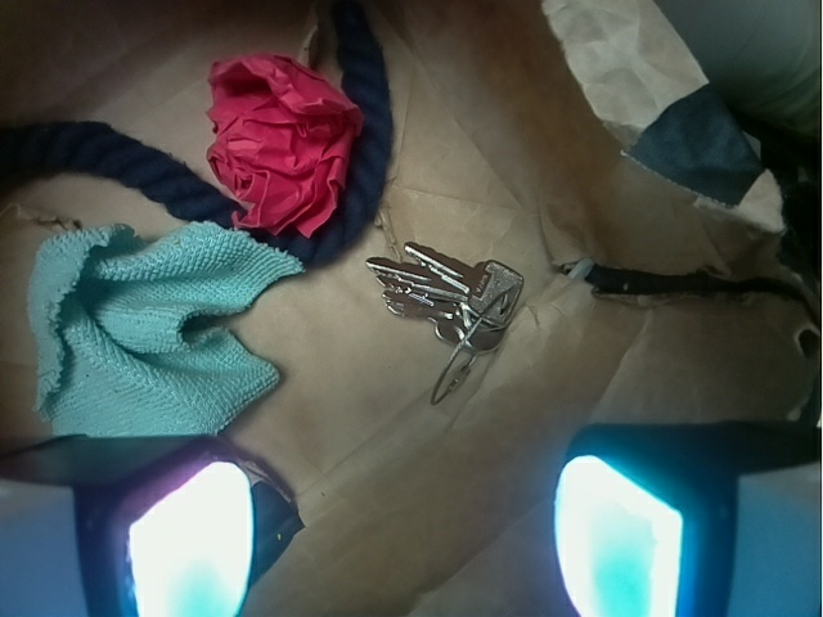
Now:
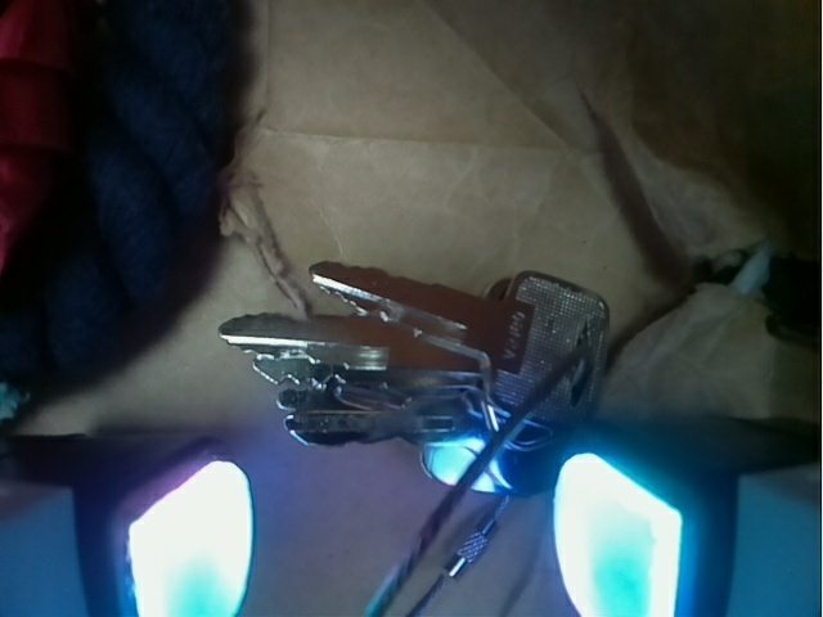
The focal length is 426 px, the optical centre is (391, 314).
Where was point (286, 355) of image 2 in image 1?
[390, 275]
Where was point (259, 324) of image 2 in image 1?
[381, 261]
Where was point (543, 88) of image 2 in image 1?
[515, 181]
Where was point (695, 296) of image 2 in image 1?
[555, 278]
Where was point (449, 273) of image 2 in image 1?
[460, 255]
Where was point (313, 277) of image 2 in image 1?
[405, 246]
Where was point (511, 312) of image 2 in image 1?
[482, 275]
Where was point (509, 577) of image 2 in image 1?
[465, 395]
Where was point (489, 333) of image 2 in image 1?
[471, 280]
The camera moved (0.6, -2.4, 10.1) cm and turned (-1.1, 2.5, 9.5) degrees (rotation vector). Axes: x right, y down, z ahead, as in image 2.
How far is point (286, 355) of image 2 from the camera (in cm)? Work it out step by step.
Match in image 1: (390, 275)
Lens distortion: small
Corrected for the turn = (390, 275) rotated by (1.1, -2.5, -9.5) degrees = (364, 269)
Shift in y = 269 − 355 = -86 px
Pixels from centre = 269 − 314 = -45 px
Depth = (focal length × move down − pixels from centre × move ahead) ÷ shift = (426 × (-2.4) − (-45) × 10.1) ÷ (-86) = (-1022.4 − (-454.5)) ÷ (-86) = -567.9 ÷ (-86) = 6.6 cm
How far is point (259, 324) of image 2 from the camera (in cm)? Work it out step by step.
Match in image 1: (381, 261)
Lens distortion: small
Corrected for the turn = (381, 261) rotated by (1.1, -2.5, -9.5) degrees = (353, 257)
Shift in x = 353 − 259 = 94 px
Pixels from centre = 353 − 391 = -38 px
Depth = (focal length × move right − pixels from centre × move ahead) ÷ shift = (426 × 0.6 − (-38) × 10.1) ÷ 94 = (255.6 − (-383.8)) ÷ 94 = 639.4 ÷ 94 = 6.8 cm
